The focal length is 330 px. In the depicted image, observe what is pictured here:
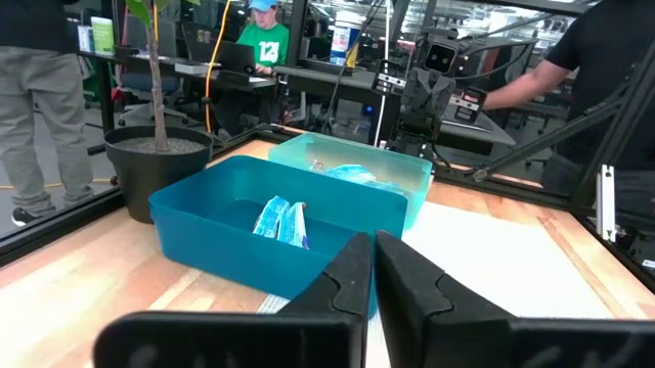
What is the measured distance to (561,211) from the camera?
69.5cm

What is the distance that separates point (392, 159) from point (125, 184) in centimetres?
45.2

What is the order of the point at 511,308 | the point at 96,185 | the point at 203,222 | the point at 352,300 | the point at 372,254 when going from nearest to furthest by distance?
the point at 352,300, the point at 372,254, the point at 203,222, the point at 511,308, the point at 96,185

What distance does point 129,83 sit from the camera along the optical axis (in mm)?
3175

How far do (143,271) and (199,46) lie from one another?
361.3 cm

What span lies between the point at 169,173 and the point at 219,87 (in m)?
1.855

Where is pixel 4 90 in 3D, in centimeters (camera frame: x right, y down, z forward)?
(-135.8, -40.5, 136.9)

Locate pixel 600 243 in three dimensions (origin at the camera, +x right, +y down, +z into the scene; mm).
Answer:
(478, 100, 580)

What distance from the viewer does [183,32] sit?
3.423 metres

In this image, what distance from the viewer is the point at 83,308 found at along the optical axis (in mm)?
280

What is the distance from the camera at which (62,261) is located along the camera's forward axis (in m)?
0.325

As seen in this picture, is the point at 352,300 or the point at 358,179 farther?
the point at 358,179

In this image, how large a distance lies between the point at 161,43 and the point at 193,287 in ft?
13.009

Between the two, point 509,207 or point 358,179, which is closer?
point 358,179

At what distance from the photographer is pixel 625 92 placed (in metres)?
0.605

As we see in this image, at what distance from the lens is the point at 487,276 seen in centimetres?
42.3

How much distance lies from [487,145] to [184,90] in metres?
2.836

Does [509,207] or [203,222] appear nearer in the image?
[203,222]

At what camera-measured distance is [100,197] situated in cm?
40.7

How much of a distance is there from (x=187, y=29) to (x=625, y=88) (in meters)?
3.757

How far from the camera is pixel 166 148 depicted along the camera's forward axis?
410mm

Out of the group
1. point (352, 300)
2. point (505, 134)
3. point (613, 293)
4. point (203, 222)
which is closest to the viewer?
point (352, 300)

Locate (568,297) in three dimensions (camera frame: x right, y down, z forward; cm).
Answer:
(29.6, 13.8, 40.8)
